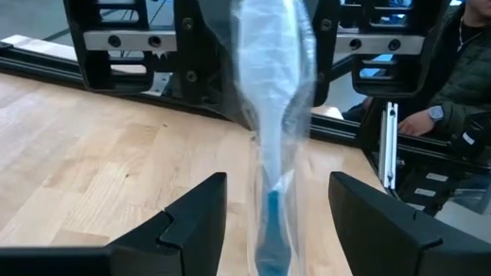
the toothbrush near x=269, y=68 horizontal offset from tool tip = 0.5 cm left.
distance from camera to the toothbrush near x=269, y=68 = 6.9 cm.
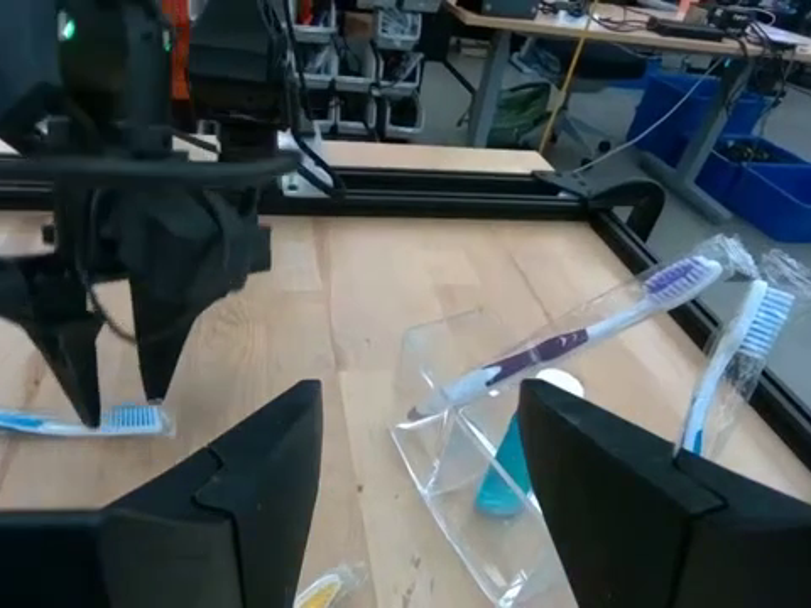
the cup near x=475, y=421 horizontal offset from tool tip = 5.9 cm right.
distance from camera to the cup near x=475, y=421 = 35.5 cm.
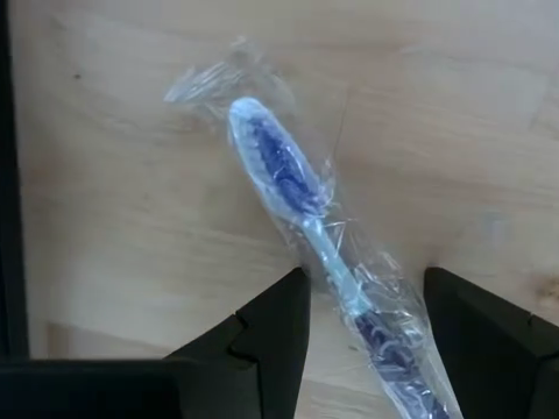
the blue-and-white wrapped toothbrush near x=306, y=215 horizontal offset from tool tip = 1.7 cm left.
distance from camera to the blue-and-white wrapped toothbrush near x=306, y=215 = 10.1 cm.
